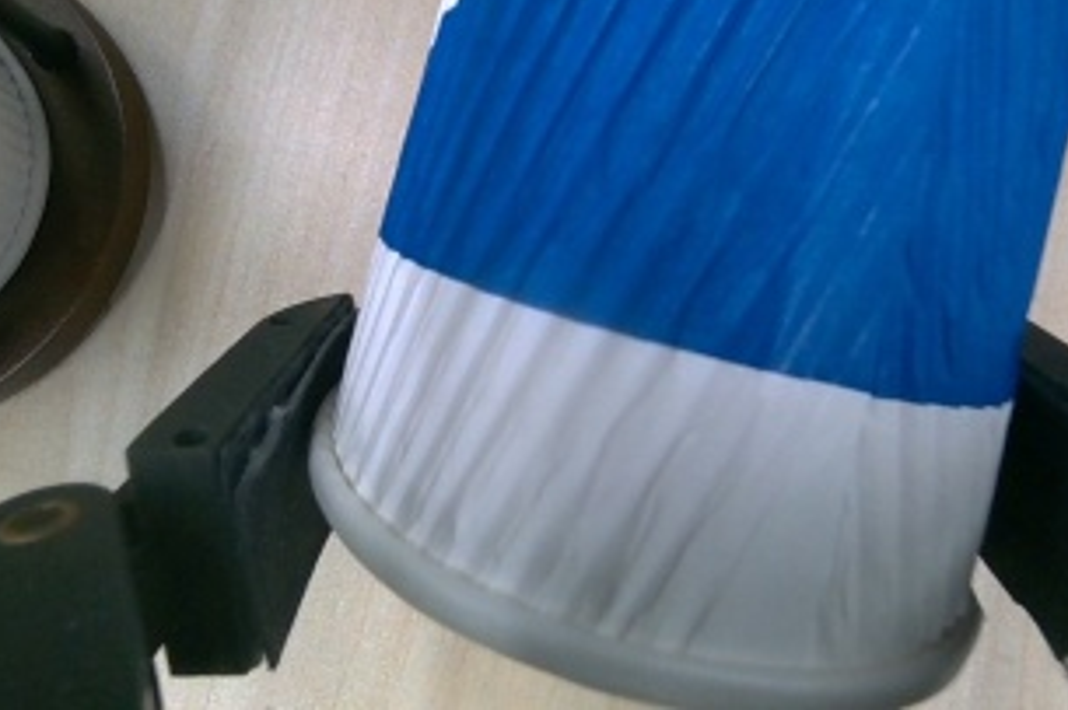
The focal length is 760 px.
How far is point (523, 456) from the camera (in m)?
0.06
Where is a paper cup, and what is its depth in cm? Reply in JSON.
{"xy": [660, 438], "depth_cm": 5.8}
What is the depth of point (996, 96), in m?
0.07
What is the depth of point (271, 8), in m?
0.17
